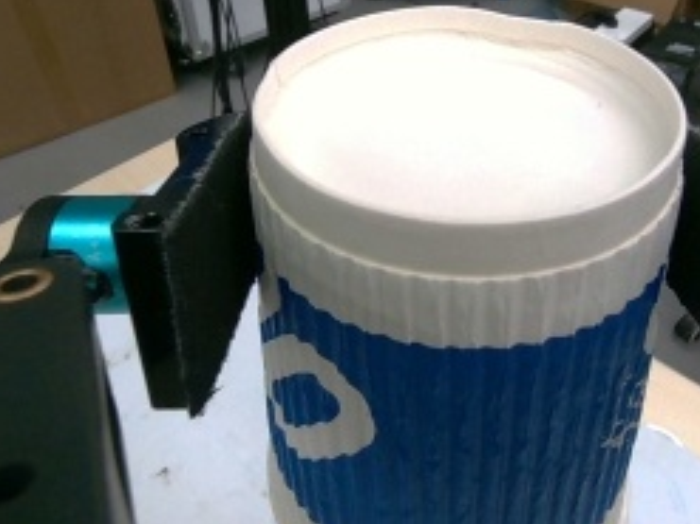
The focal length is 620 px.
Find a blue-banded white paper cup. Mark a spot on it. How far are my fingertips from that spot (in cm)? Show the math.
Where the fingertips would meet: at (454, 221), depth ~ 11.2 cm
Blue-banded white paper cup: at (469, 140), depth ~ 8.6 cm
Forward = object depth - fingertip depth = 8.6 - 11.2 = -2.6 cm
Right of the fingertips ~ 0.0 cm
Down from the fingertips ~ -1.3 cm
Total distance = sqrt(forward**2 + right**2 + down**2) = sqrt((-2.6)**2 + 0.0**2 + (-1.3)**2) = 2.9 cm
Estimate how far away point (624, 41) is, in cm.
158.7
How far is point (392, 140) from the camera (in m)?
0.086
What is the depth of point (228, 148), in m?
0.092
